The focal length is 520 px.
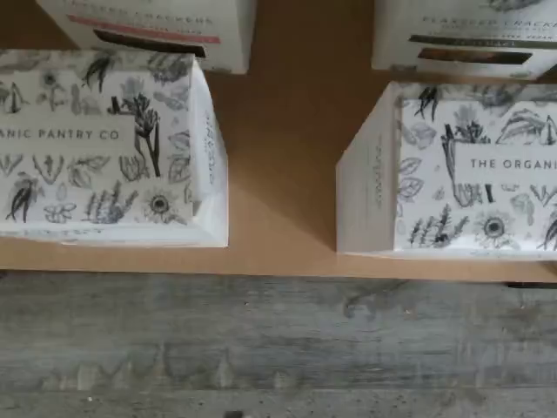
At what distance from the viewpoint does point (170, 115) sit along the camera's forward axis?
0.618 ft

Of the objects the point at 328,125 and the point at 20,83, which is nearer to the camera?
the point at 20,83

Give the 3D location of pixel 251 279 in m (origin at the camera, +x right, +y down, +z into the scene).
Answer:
(-0.029, 0.051, 0.439)

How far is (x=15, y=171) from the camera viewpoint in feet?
0.616

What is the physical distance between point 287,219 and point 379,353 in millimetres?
149

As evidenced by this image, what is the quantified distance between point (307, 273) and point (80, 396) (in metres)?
0.213

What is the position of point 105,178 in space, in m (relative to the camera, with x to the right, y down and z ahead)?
(-0.064, -0.014, 0.188)

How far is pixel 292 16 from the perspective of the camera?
0.384m

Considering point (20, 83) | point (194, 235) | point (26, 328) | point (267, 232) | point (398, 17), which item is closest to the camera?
point (20, 83)

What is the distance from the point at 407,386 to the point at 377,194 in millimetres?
270

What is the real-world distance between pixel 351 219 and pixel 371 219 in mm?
65

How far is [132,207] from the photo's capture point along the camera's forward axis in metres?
0.189

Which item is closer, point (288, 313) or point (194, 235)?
point (194, 235)

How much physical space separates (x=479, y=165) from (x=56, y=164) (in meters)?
0.152

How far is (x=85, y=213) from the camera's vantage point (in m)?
0.189

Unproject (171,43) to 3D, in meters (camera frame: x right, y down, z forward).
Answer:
(-0.071, -0.110, 0.330)

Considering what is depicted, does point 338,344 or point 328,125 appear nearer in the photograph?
point 328,125

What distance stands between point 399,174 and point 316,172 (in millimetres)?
189

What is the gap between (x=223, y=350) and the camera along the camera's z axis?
431mm

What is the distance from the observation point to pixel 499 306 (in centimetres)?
44.5

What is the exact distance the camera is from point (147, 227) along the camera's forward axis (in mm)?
203

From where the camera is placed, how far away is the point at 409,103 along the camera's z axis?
0.191 metres

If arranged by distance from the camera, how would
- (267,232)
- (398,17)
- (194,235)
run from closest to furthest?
(194,235)
(398,17)
(267,232)
